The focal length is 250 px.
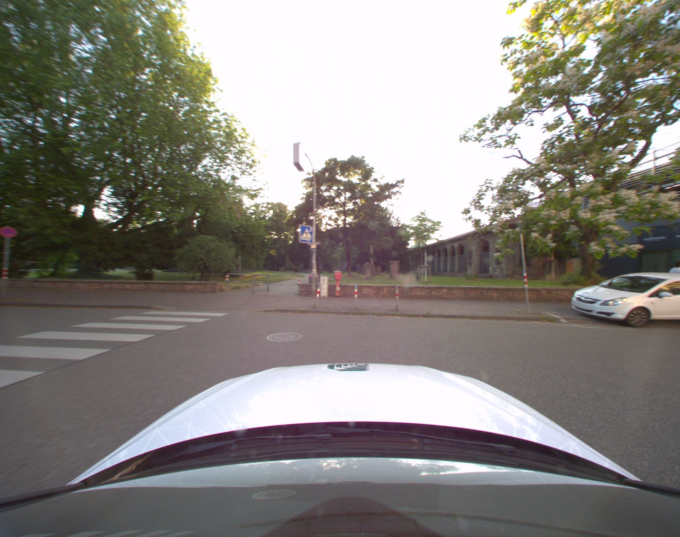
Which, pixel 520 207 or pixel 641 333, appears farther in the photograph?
pixel 520 207

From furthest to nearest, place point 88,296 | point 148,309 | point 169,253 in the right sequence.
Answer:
point 169,253, point 88,296, point 148,309

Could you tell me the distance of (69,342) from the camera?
5439 mm

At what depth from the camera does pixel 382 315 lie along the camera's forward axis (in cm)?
880

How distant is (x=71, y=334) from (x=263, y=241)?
789 inches

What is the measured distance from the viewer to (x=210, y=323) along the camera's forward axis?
7194mm

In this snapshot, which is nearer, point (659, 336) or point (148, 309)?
point (659, 336)

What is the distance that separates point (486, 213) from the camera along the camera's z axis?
1070 centimetres

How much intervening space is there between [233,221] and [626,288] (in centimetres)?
2285

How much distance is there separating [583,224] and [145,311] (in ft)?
50.4

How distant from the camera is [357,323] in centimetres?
730

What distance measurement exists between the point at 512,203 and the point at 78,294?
66.8ft

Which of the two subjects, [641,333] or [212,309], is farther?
[212,309]

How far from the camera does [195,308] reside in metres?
10.1

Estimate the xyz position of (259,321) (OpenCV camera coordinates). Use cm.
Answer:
(-256, 159, 760)

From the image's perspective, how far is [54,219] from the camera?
14414 millimetres

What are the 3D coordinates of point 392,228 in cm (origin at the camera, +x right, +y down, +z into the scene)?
(925, -739, 4952)

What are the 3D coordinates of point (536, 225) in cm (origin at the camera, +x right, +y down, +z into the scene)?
(682, -146, 904)

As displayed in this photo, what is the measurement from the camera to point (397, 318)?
27.0 feet

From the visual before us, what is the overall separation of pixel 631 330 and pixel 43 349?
13941 mm

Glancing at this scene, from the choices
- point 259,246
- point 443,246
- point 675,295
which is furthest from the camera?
point 443,246

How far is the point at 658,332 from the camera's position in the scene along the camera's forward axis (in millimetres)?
6710

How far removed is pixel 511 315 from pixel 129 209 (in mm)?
23093
